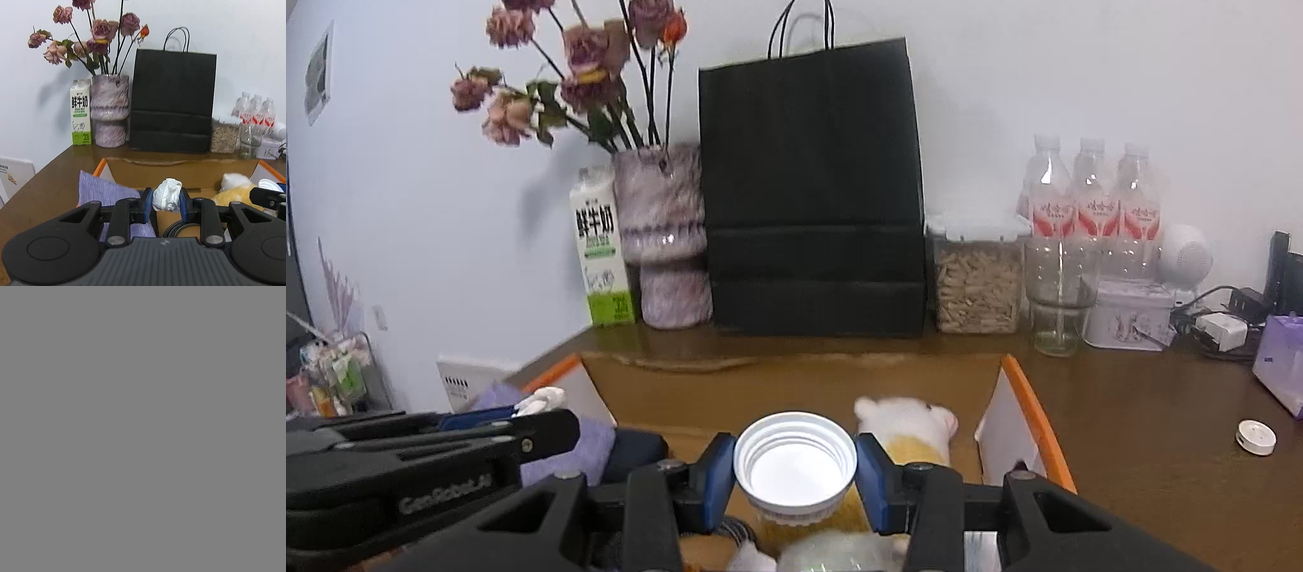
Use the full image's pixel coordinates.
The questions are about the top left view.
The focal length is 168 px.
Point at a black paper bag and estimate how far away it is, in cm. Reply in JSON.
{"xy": [172, 103], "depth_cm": 50.4}
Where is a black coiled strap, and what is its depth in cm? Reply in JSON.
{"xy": [180, 226], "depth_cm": 23.6}
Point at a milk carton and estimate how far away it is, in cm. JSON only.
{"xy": [80, 114], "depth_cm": 51.9}
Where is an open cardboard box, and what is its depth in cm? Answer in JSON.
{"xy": [180, 166], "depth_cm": 32.1}
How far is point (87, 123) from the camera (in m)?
0.54
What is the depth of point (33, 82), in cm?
54.8
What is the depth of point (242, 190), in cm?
24.9
